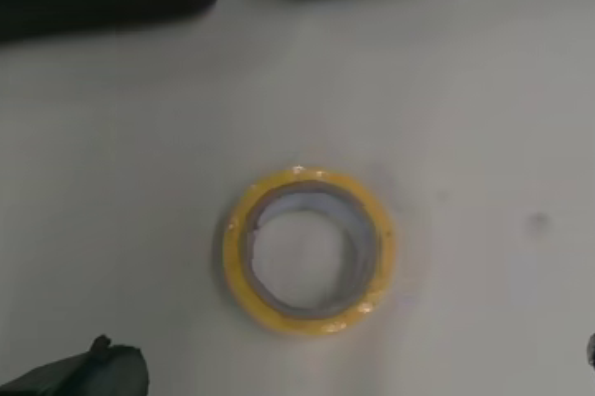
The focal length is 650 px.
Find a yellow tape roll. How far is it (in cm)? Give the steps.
Pixel: (338, 195)
Edge pixels: (223, 250), (394, 250)
Apparent span = 394 − 223 = 171 px
Physical span ≈ 4.8 cm
Distance from the camera = focal length × physical span ÷ apparent span = 650 × 4.8 ÷ 171 = 18.2 cm
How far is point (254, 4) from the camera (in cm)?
19.8
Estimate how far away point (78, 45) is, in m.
0.191
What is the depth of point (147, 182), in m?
0.186
